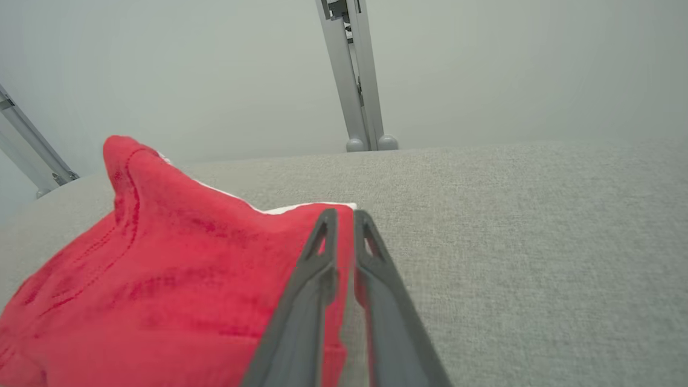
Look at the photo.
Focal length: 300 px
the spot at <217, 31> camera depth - 0.554 m
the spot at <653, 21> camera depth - 0.405 m
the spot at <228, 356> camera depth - 0.111 m
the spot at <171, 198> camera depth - 0.144 m
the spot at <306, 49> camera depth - 0.542 m
